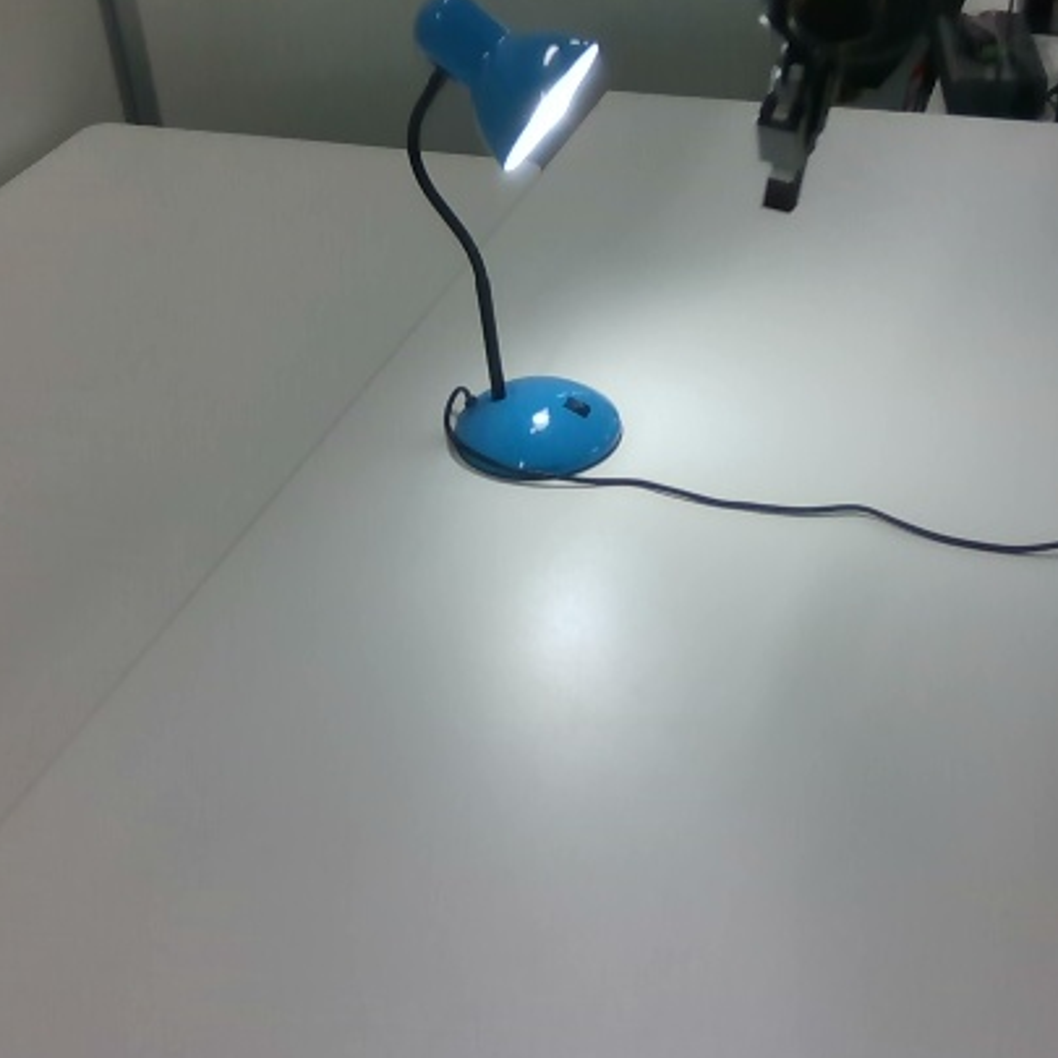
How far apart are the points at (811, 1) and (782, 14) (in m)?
0.022
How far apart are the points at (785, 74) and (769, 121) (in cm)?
3.0
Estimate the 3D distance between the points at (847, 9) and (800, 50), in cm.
3.7
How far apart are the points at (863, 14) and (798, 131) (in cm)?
7.7
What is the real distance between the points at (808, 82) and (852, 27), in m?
0.041
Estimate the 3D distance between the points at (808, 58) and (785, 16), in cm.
2.9
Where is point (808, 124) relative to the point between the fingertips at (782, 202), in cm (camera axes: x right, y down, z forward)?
0.7, -3.8, -5.9
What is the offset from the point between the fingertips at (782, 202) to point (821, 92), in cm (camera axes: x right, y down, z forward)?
1.2, -5.3, -7.7
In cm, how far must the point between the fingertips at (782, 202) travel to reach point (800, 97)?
9.9
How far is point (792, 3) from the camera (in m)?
0.956
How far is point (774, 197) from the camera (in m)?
1.060
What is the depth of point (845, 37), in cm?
96.2
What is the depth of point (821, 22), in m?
0.955
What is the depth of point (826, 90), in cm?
99.7
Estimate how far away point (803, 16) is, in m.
0.957
